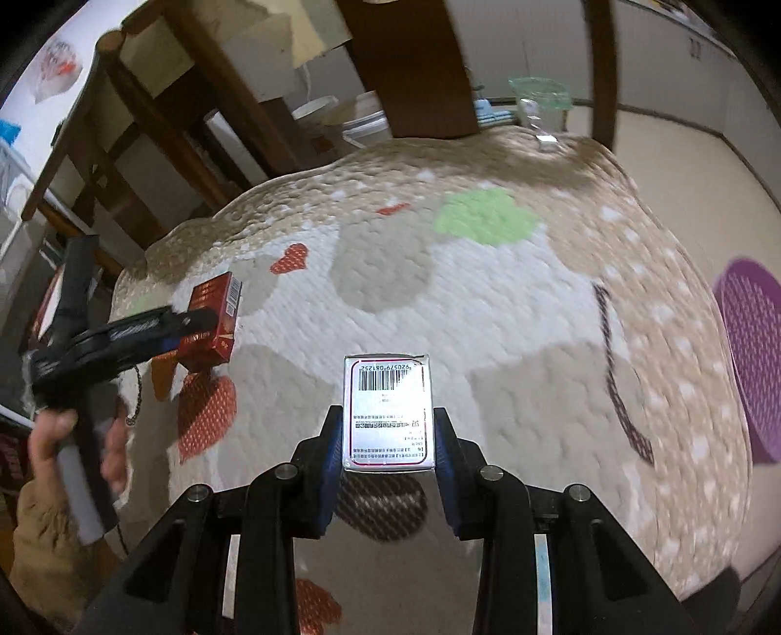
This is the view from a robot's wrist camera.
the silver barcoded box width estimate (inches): 1.3
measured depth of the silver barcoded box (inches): 4.2
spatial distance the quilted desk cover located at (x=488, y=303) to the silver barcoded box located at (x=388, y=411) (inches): 4.6
